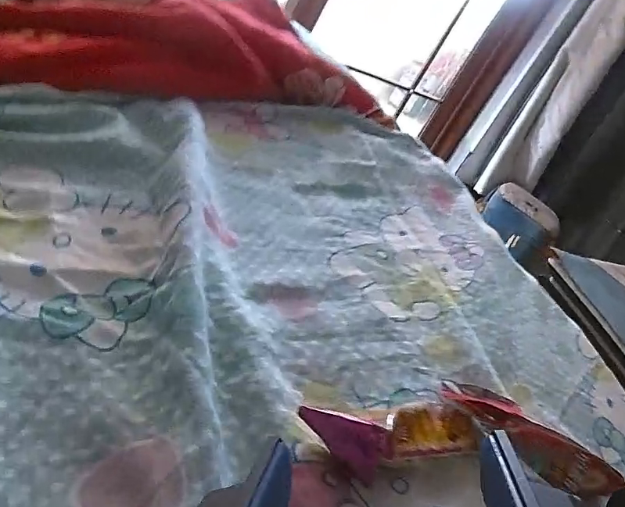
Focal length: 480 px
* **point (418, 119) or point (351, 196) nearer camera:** Point (351, 196)
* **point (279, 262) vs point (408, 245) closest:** Point (279, 262)
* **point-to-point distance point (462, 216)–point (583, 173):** 80.8 inches
